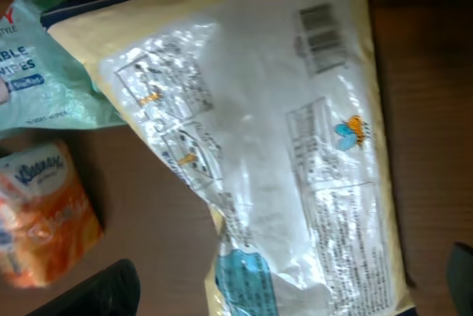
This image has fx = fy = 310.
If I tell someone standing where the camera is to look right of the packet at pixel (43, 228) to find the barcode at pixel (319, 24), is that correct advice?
Yes.
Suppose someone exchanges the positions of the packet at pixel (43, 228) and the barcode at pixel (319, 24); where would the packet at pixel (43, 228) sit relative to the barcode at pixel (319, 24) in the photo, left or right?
Right.
